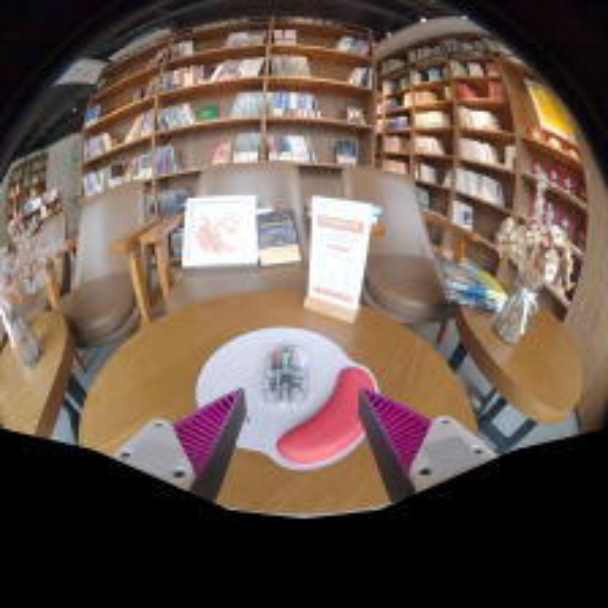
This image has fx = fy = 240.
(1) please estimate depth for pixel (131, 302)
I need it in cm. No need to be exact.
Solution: 69 cm
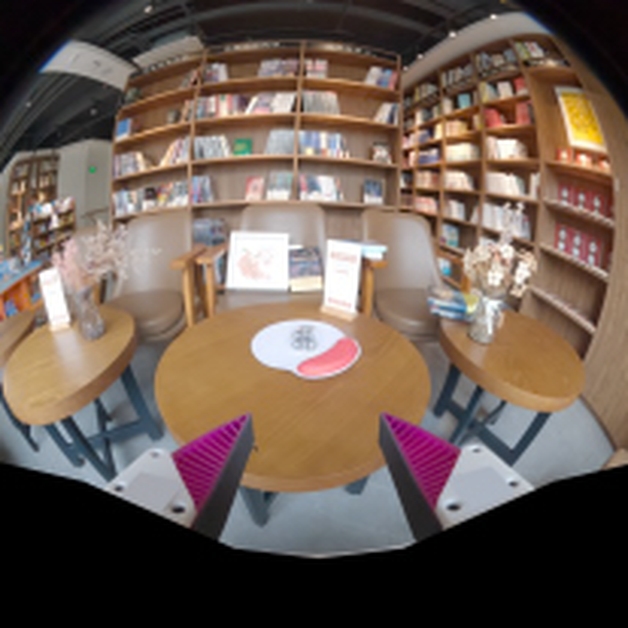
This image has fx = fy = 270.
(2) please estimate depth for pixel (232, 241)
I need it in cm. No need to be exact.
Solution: 122 cm
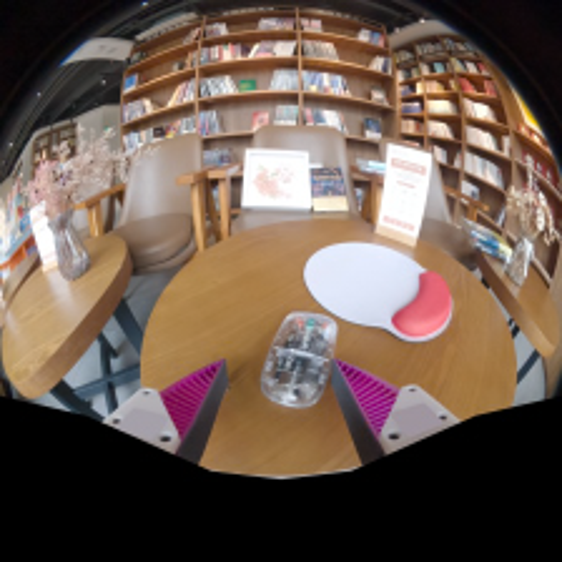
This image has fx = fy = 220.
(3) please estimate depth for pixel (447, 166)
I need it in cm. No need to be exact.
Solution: 201 cm
